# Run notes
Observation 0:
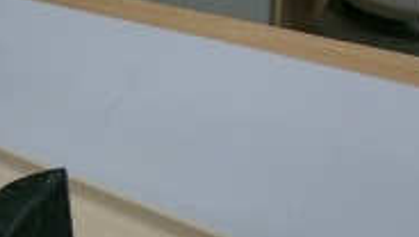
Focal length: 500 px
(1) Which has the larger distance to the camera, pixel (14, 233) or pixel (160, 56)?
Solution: pixel (160, 56)
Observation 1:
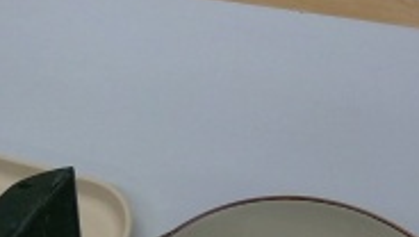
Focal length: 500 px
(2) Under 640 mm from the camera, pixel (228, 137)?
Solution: yep
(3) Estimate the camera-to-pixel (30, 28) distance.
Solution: 409 mm
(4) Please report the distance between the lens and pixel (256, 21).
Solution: 405 mm
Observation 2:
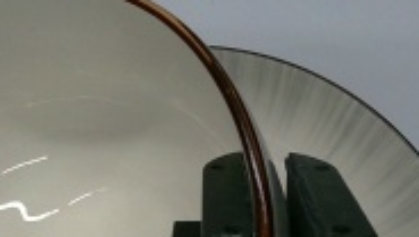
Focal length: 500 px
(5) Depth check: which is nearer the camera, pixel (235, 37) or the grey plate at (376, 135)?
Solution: the grey plate at (376, 135)
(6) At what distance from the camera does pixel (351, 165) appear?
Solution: 168 mm
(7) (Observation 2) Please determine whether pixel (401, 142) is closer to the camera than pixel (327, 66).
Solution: yep
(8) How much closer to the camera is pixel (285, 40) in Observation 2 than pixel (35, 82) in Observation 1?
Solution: 131 mm
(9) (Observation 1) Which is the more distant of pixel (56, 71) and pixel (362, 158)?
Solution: pixel (56, 71)
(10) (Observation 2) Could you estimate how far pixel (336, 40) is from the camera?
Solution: 217 mm
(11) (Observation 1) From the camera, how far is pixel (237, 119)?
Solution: 313 mm
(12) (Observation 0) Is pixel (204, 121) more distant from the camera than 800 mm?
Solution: nope
